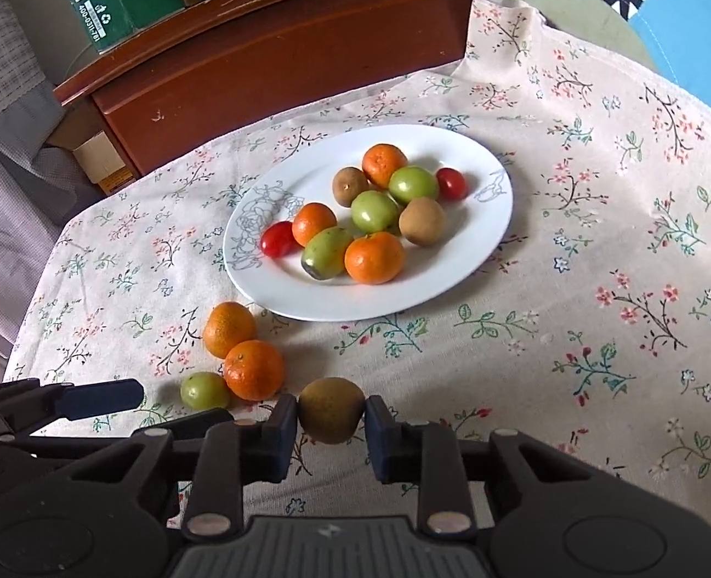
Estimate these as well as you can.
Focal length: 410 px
please estimate depth for point (5, 355)
Measure in millimetres. 609
Checking: how far is point (444, 404) from point (5, 355) in millimetres? 881
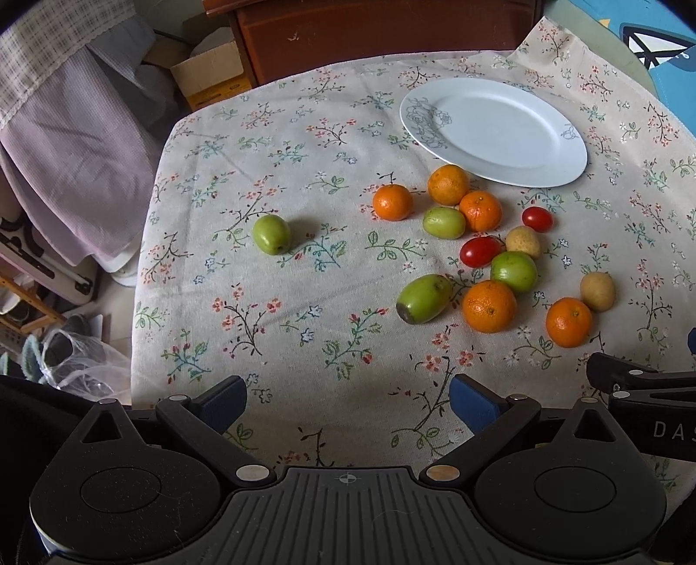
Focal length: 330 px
please estimate depth for point (469, 71)
Measure in millimetres. 351
Checking: how far is point (201, 201) from point (111, 153) in millimetres? 330
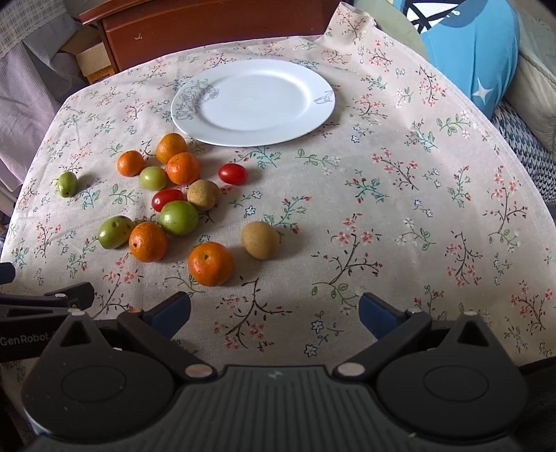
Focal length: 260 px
please estimate depth for point (174, 113)
Measure in millimetres. 274
Checking: how far is point (278, 102) from point (95, 192) in millimetres? 246
